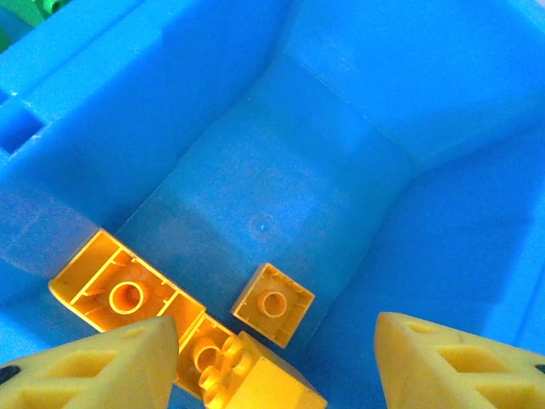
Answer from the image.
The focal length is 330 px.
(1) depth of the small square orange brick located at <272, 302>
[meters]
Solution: 0.175
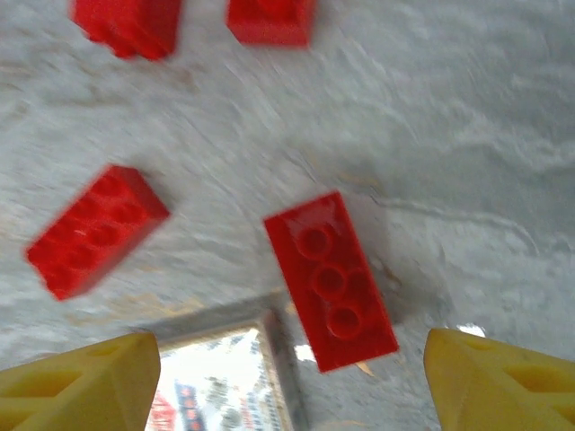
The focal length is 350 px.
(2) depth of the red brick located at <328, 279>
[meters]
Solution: 0.136
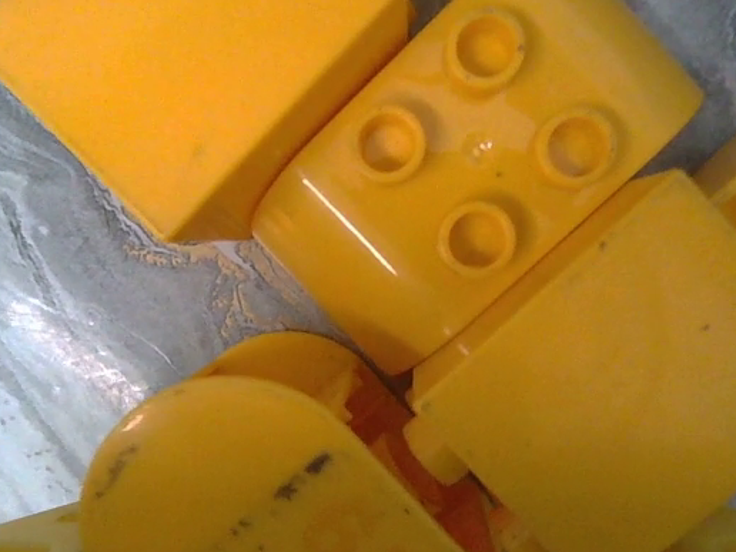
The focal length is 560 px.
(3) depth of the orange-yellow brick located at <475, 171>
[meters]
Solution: 0.069
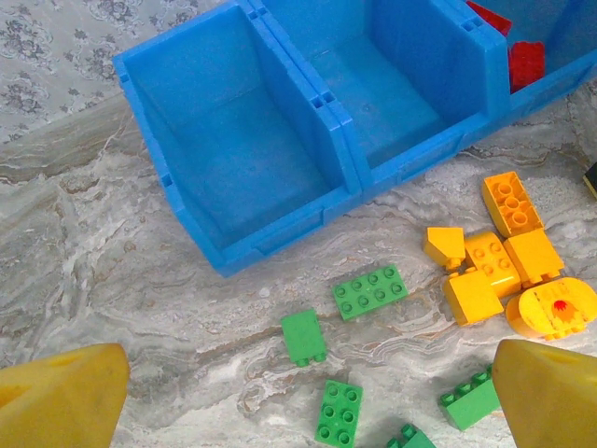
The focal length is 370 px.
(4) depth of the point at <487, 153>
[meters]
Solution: 0.395
